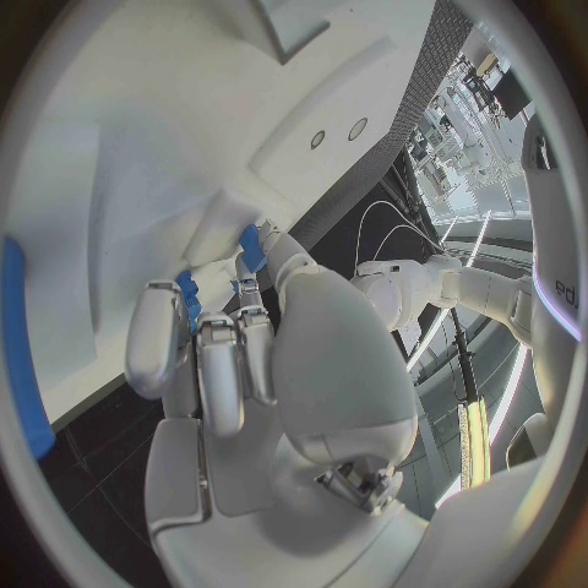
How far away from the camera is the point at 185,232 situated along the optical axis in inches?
3.33

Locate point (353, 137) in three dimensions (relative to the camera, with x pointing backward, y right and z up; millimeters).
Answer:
(-113, 56, 109)

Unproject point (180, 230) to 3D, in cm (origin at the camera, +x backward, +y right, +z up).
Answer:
(-8.0, -6.2, 2.9)

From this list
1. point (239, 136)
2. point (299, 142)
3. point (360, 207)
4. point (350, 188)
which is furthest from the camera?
point (360, 207)

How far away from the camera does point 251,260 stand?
12.4cm

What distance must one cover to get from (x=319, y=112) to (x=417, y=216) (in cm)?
68.4

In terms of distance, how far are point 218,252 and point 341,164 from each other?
0.15 meters

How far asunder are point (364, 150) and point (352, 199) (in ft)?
0.85

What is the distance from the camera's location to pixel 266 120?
0.06m

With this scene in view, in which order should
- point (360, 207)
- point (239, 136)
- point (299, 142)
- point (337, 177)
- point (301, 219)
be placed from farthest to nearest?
point (360, 207) > point (301, 219) > point (337, 177) > point (299, 142) > point (239, 136)

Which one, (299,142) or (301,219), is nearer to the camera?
(299,142)

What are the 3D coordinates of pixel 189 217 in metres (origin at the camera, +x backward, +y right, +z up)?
(-0.079, -0.056, 0.034)

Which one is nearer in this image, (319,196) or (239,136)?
(239,136)

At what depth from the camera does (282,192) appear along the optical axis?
119 mm

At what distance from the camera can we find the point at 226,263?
0.550 ft

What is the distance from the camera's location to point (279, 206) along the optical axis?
0.483 feet

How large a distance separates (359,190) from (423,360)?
352.9cm

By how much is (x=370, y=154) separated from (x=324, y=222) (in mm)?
194

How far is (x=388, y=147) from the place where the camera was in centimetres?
23.1

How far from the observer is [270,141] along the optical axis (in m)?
0.07

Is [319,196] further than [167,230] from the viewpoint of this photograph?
Yes

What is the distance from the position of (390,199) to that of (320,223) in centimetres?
42.3

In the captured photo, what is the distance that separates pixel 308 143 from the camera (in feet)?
0.29
